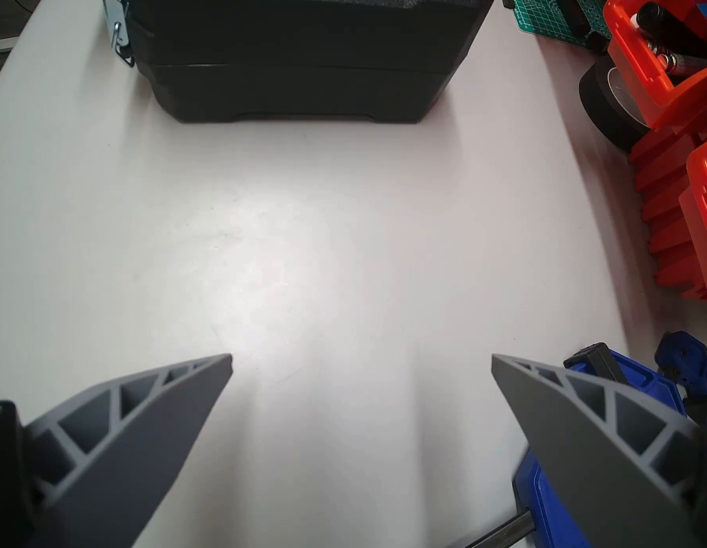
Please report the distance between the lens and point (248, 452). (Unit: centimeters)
19.8 cm
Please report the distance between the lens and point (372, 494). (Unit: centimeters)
20.2 cm
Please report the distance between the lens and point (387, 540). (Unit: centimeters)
19.6 cm
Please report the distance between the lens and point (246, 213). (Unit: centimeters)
23.9 cm
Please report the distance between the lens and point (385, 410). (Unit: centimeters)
21.8 cm
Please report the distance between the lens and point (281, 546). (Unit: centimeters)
18.6 cm
